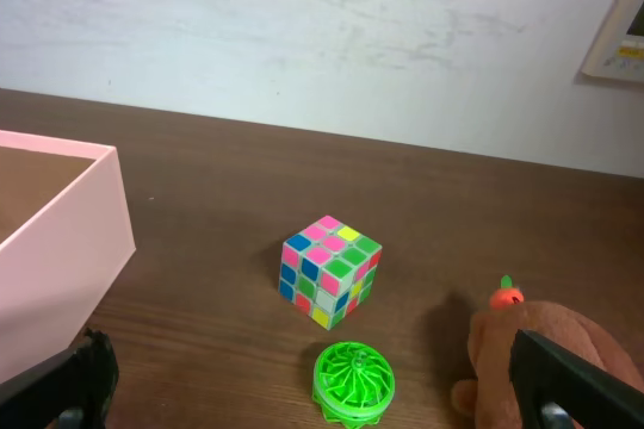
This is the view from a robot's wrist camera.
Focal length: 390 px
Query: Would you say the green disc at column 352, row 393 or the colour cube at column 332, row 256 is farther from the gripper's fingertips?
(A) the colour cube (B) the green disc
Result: A
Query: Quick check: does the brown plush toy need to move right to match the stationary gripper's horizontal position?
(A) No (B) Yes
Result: A
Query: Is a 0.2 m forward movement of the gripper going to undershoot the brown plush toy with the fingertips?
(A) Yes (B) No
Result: B
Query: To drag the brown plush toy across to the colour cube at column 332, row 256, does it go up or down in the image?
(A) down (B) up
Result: B
